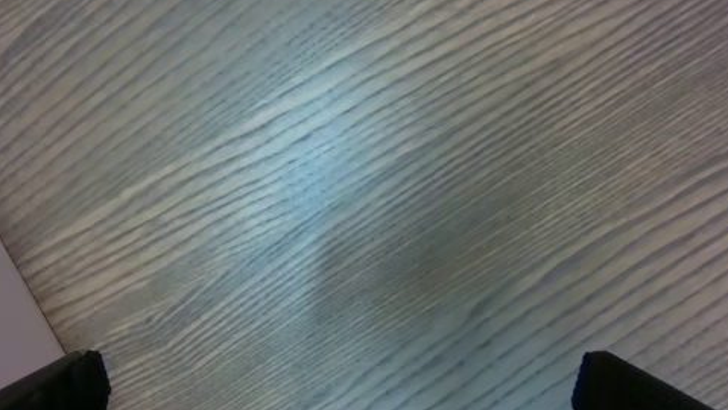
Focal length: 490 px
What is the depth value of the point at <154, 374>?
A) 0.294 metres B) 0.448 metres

A

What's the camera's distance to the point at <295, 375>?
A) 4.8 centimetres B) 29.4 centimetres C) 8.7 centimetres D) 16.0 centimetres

B

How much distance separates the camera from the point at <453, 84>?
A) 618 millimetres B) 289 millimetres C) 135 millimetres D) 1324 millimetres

B

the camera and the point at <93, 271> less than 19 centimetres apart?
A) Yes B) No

B

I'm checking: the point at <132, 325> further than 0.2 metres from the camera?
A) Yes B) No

A

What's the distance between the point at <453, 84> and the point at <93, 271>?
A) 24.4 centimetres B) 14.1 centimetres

A

